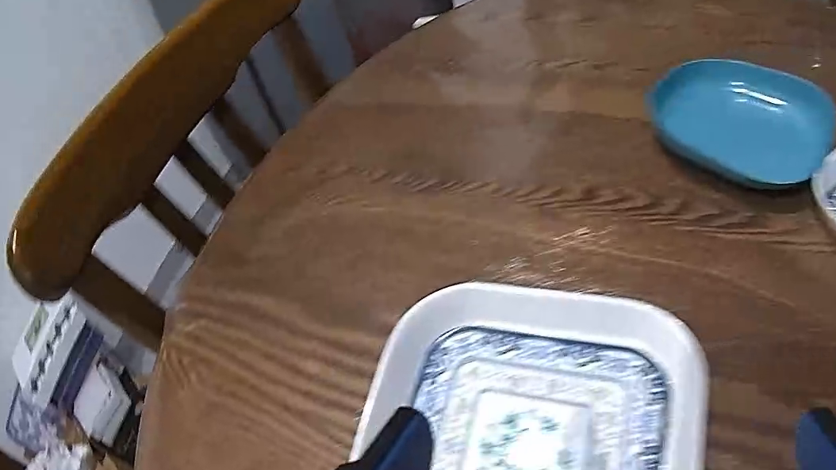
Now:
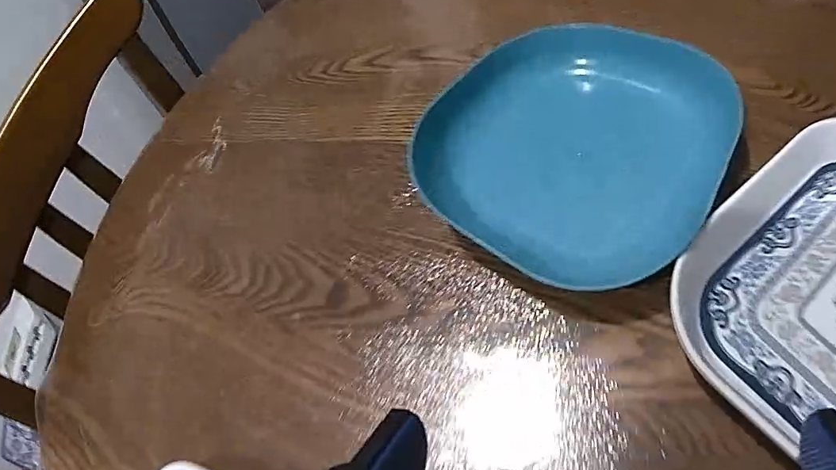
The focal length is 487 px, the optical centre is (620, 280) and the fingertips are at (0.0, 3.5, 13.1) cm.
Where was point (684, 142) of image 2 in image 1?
[801, 129]
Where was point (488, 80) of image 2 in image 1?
[680, 84]
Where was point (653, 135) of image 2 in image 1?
[784, 125]
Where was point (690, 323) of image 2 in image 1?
[824, 209]
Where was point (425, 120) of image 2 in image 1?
[653, 98]
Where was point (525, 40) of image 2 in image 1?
[699, 65]
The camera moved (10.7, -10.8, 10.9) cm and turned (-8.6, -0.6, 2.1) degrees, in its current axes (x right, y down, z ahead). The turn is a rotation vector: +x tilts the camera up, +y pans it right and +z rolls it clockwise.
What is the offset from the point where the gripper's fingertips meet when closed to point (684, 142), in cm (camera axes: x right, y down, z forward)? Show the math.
Same point in image 1: (801, 129)
Lens distortion: too large to triangulate
Estimated depth ≈ 20.9 cm
Right of the camera ≈ 2.8 cm
Down from the camera ≈ -6.2 cm
Offset = (right, down, depth) − fingertips = (2.8, -6.2, 20.9) − (0.0, 3.5, 13.1) = (2.8, -9.7, 7.8) cm
Between the fingers? no
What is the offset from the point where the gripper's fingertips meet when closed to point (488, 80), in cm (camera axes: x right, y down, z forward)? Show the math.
Same point in image 1: (680, 84)
Lens distortion: too large to triangulate
Estimated depth ≈ 22.2 cm
Right of the camera ≈ -6.6 cm
Down from the camera ≈ -10.0 cm
Offset = (right, down, depth) − fingertips = (-6.6, -10.0, 22.2) − (0.0, 3.5, 13.1) = (-6.6, -13.5, 9.1) cm
Between the fingers? no
